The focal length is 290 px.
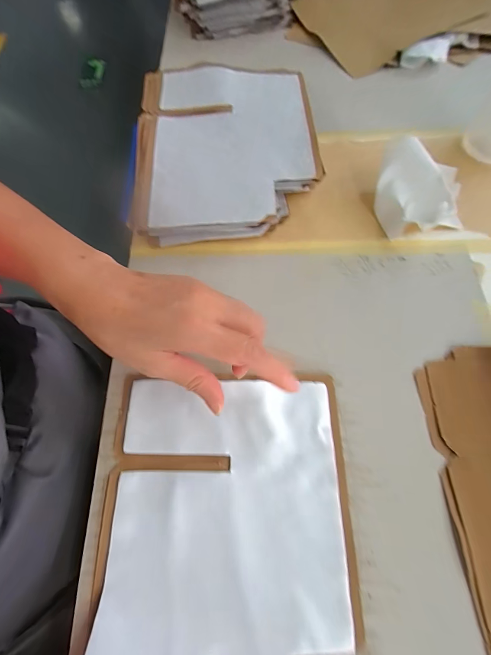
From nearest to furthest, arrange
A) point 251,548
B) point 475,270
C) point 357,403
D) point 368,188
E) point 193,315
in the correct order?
point 193,315
point 251,548
point 357,403
point 475,270
point 368,188

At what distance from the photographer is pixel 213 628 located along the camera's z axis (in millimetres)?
196

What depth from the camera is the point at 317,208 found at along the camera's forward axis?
1.088 ft

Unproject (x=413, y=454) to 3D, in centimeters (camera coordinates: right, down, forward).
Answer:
(14.0, 10.6, 23.9)

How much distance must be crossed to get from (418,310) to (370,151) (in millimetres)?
214

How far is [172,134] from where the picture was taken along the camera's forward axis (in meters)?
0.341

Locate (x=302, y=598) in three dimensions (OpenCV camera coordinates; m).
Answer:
(0.041, 0.195, 0.206)

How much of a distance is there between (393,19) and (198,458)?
80.6 centimetres

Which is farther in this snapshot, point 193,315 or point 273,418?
point 273,418

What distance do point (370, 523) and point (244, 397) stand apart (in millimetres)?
138

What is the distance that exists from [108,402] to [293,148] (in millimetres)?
330

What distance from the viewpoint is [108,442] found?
0.252m

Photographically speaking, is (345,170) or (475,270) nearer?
(475,270)

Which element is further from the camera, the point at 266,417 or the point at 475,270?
the point at 475,270

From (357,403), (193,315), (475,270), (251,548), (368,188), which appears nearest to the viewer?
(193,315)

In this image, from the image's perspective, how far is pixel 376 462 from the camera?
238 mm

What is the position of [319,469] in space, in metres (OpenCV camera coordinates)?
(0.061, 0.117, 0.236)

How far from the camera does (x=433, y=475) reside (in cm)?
23.3

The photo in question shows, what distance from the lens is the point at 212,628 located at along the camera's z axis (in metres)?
0.196

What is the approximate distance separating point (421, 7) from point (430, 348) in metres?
0.684

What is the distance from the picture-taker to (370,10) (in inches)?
20.16

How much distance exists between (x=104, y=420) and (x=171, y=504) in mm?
93

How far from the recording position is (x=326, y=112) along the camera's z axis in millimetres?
435
